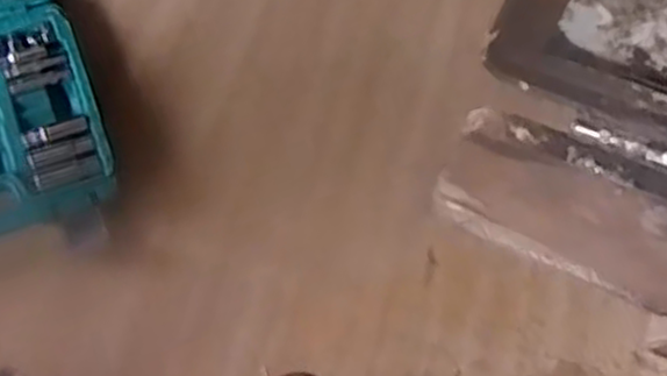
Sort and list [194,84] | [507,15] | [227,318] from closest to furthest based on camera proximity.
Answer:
[507,15]
[227,318]
[194,84]

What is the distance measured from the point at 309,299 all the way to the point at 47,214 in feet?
0.68

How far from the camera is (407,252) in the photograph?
25.96 inches

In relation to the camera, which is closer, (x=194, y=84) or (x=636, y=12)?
(x=636, y=12)

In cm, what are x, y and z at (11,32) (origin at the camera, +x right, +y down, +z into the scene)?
(-26.9, -13.0, 69.1)

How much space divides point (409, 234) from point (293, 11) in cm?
22.7

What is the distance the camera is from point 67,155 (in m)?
0.65

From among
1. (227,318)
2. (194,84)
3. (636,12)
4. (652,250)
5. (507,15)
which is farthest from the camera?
(194,84)

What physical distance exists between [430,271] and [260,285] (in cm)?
12.9

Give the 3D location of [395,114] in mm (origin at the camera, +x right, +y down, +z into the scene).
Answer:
(50, -60, 694)

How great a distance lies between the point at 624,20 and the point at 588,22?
0.01 meters

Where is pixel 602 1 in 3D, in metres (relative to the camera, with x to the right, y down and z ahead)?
(0.085, -0.059, 0.272)

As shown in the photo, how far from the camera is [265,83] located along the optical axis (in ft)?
2.32

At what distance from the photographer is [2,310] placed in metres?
0.61

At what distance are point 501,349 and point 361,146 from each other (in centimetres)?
18.5

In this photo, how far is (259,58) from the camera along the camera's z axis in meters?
0.72

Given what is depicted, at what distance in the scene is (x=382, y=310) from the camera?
0.64m

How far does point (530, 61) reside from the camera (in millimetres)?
253

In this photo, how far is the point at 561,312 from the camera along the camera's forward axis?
0.66m

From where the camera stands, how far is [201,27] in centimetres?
73.4

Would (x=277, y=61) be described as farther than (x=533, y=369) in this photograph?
Yes

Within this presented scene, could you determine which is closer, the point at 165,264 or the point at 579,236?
the point at 579,236

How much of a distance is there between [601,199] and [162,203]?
433 mm
